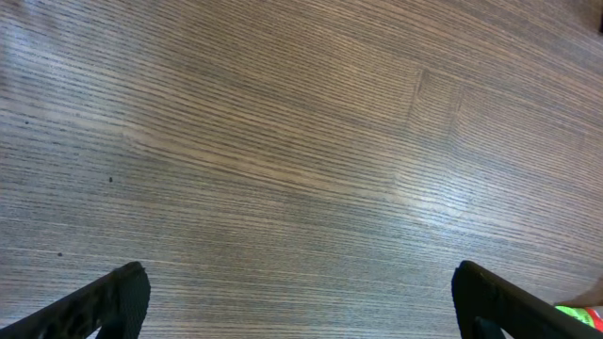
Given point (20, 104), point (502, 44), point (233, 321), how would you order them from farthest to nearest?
point (502, 44) > point (233, 321) > point (20, 104)

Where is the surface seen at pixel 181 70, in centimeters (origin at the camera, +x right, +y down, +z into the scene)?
(-6.5, -5.4, 16.3)

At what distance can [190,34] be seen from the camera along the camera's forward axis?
163mm

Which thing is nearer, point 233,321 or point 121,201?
point 121,201

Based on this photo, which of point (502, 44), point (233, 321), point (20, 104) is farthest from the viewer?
point (502, 44)

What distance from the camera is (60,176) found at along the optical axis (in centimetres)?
15.1

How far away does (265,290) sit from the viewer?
0.187m

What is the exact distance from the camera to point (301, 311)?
196 mm

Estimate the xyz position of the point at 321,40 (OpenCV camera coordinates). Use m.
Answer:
(0.012, -0.078, 0.185)

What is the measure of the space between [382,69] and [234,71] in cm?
9.5

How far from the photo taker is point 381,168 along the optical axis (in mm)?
203

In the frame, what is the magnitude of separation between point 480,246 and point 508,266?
0.119 ft

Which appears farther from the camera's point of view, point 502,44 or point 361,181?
point 502,44

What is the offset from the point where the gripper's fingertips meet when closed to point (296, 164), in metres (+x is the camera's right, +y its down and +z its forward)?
(-0.003, -0.037, 0.091)

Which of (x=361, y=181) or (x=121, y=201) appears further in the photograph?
(x=361, y=181)

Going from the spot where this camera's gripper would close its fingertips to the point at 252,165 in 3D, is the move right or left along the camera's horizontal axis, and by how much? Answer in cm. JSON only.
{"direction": "left", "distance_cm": 2.8}

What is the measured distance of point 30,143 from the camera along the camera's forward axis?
147 mm

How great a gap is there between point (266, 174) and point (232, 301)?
79mm

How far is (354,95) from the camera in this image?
19.4 cm

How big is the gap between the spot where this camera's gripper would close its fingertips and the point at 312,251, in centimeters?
10.1

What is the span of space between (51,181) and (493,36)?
11.51 inches

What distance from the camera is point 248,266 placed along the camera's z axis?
183 millimetres

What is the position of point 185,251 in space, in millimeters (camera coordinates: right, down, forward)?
(-66, 46, 172)

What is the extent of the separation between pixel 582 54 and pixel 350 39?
0.209 m

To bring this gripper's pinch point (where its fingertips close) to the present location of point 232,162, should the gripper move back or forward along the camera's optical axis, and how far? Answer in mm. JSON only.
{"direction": "forward", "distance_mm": 80}

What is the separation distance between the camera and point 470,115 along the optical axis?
8.70 inches

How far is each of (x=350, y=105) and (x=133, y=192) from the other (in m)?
0.135
